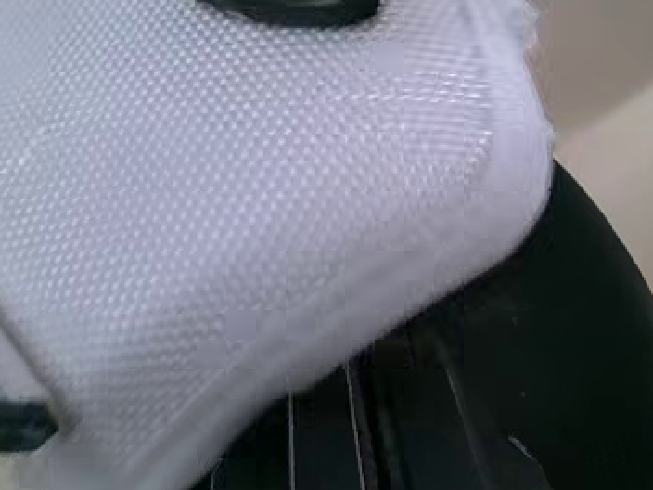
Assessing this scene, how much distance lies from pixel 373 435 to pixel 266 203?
27mm

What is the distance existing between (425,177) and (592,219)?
1.75 inches

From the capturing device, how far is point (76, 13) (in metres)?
0.092

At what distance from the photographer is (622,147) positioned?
13.9cm

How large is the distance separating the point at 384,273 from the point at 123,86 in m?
0.039

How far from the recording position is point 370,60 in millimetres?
83

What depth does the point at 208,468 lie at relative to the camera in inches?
2.88

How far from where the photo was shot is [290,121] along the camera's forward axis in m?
0.082

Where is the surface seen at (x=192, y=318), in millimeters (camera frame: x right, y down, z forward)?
(-14, 8, 73)

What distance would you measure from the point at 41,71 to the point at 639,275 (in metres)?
0.089

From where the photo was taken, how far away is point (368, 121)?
8.0 centimetres

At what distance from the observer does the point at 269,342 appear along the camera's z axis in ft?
0.235

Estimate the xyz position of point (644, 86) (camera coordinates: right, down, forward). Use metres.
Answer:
(0.064, -0.032, 0.151)

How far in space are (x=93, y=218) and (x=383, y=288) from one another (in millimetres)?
33

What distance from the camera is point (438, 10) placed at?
0.288 feet

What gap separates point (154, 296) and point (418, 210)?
0.097 feet

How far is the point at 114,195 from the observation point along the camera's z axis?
8.0 cm

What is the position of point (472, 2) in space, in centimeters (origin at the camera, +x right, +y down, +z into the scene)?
(1.8, -2.9, 9.0)
